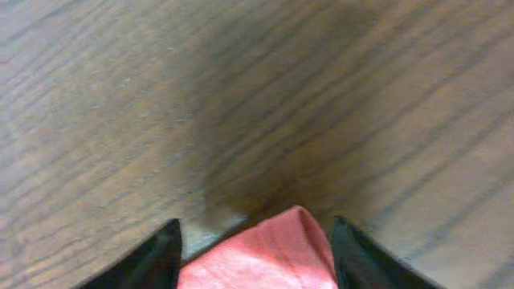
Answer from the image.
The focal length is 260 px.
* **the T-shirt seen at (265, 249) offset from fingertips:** 0.004 meters right; 0.011 meters down; 0.005 meters forward
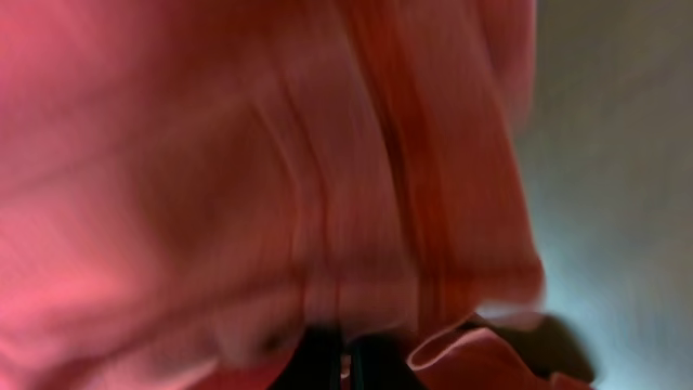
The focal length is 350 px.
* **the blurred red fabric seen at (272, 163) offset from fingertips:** 0.016 meters left; 0.044 meters up; 0.005 meters forward
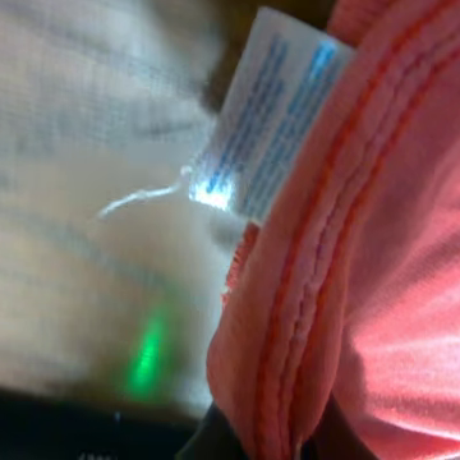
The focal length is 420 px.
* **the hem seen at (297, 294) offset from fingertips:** 0.005 meters right; 0.029 meters up; 0.009 meters back
